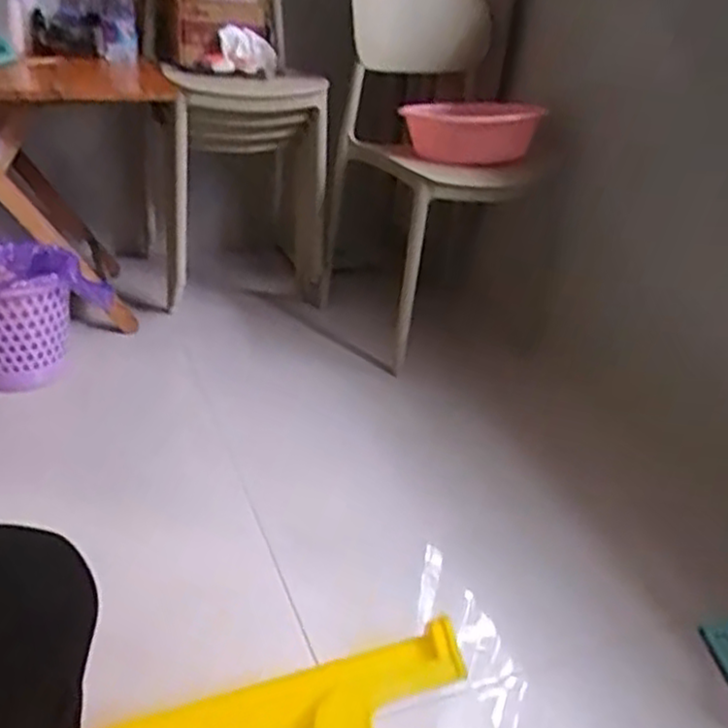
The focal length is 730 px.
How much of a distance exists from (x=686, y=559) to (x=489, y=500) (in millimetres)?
409

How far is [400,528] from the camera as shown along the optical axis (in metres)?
1.62

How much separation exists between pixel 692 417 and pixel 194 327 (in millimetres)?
1047

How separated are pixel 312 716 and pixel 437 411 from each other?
110.3 cm

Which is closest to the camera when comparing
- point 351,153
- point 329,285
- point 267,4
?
point 267,4

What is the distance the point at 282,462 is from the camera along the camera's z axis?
64.33 inches

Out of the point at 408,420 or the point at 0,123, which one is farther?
the point at 408,420

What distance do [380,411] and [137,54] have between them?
0.87 meters

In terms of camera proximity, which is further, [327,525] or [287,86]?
[327,525]

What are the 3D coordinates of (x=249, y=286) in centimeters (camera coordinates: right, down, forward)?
(-28.0, -19.0, 179.5)

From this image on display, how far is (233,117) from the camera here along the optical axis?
5.050 feet

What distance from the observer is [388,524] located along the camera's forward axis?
161.6 centimetres

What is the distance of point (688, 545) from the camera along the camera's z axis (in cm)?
149.6

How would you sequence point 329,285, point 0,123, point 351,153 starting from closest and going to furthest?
point 0,123
point 351,153
point 329,285

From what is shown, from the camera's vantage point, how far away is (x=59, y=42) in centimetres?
141.3

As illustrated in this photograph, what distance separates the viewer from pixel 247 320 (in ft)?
5.59

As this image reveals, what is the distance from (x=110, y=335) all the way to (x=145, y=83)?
1.696ft

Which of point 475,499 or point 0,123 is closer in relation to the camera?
point 0,123

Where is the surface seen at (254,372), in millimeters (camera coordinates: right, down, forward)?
(-249, 19, 1665)

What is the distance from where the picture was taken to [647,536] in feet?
5.17

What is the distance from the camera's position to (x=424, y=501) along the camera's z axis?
161.4 cm

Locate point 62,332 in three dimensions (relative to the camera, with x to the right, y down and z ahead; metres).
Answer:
(-0.531, -0.056, 1.288)

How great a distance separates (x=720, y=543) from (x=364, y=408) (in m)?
0.77
